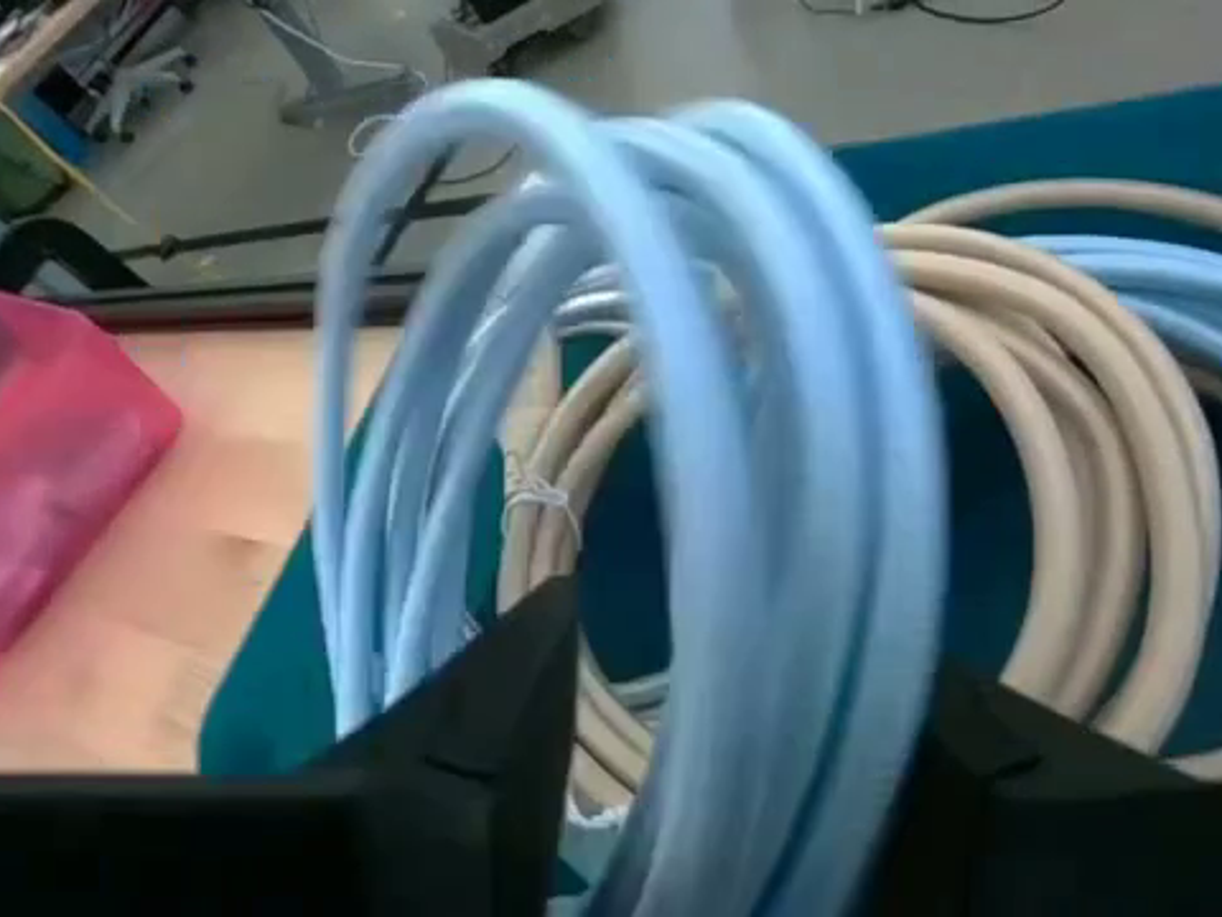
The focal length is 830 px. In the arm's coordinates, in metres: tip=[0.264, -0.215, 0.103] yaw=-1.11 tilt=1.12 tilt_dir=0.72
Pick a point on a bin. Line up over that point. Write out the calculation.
Bin: at (1200, 154)
Spot straight below the gripper: (879, 843)
Gap right in the picture ≈ 0.105 m
Gap up in the picture ≈ 0.103 m
Picture right, in the arm's axes = (cos(yaw), sin(yaw)) = (cos(-1.11), sin(-1.11)) = (0.445, -0.896)
Picture up, in the arm's axes = (-sin(yaw), cos(yaw)) = (0.896, 0.445)
Move = gap right * picture right + gap up * picture up = 0.105 * (0.445, -0.896) + 0.103 * (0.896, 0.445) = (0.139, -0.048) m
Goal = tip + move = (0.264, -0.215) + (0.139, -0.048) = (0.403, -0.263) m
Distance to move = sqrt(0.139^2 + (-0.048)^2) = 0.147 m
Lined up to begin with (within 0.02 m)? 0.147 >= 0.02, so no
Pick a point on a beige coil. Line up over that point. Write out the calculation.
Beige coil: at (1098, 383)
Spot straight below the gripper: (879, 843)
Gap right in the picture ≈ 0.067 m
Gap up in the picture ≈ 0.050 m
Picture right, in the arm's axes = (cos(yaw), sin(yaw)) = (cos(-1.11), sin(-1.11)) = (0.445, -0.896)
Picture up, in the arm's axes = (-sin(yaw), cos(yaw)) = (0.896, 0.445)
Move = gap right * picture right + gap up * picture up = 0.067 * (0.445, -0.896) + 0.050 * (0.896, 0.445) = (0.075, -0.038) m
Goal = tip + move = (0.264, -0.215) + (0.075, -0.038) = (0.339, -0.253) m
Distance to move = sqrt(0.075^2 + (-0.038)^2) = 0.084 m
Lined up to begin with (within 0.02 m)? 0.084 >= 0.02, so no
